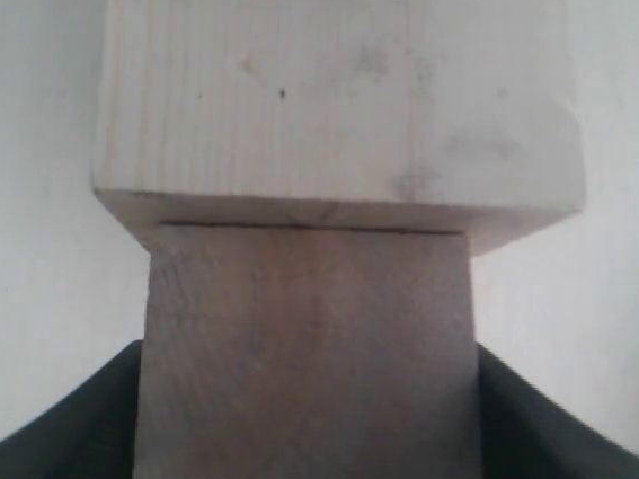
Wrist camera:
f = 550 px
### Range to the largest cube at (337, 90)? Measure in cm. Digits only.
8.0

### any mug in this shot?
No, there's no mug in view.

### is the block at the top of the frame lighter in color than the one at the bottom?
Yes, it's lighter.

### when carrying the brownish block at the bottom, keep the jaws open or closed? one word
Closed

